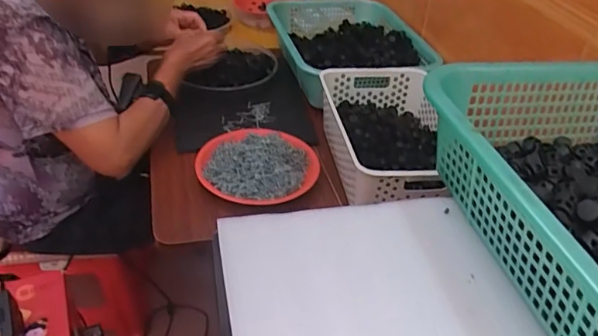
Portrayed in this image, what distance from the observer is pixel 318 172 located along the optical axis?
842 mm

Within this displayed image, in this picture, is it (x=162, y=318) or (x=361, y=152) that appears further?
(x=162, y=318)

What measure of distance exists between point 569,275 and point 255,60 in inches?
34.07

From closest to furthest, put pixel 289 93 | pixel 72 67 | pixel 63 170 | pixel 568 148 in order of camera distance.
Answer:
pixel 568 148 → pixel 72 67 → pixel 63 170 → pixel 289 93

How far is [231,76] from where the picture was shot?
1.02m

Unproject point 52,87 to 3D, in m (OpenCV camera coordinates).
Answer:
(-0.363, -0.118, 0.760)

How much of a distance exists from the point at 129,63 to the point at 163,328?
610 millimetres

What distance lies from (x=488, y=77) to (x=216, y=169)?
1.445ft

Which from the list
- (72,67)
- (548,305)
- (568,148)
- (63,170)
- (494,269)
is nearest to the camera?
(548,305)

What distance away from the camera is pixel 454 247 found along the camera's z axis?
1.430 ft

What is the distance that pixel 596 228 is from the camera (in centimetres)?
38.1

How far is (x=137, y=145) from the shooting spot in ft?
2.74

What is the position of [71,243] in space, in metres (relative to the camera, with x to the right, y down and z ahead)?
(-0.436, 0.145, 0.989)

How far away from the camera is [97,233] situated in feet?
3.22

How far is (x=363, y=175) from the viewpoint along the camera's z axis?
716 mm

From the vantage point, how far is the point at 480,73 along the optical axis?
506 mm

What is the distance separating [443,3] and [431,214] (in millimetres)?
918

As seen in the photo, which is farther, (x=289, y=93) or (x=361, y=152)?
(x=289, y=93)

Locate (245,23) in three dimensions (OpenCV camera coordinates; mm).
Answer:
(-151, -405, 1446)

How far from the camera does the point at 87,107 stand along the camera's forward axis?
0.78m

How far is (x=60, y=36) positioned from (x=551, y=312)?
2.407 feet

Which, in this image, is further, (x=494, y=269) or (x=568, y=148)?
(x=568, y=148)

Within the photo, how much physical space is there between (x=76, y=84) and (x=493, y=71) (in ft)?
1.92
